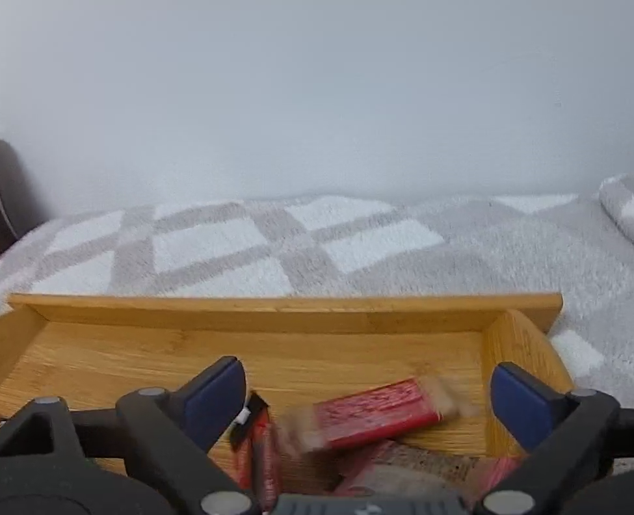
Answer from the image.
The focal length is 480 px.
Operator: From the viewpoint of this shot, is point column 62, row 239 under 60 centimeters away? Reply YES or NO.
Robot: YES
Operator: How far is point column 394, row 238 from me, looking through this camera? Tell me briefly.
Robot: Looks like 37.1 centimeters.
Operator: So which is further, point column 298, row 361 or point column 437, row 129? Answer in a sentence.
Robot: Point column 437, row 129 lies farther out.
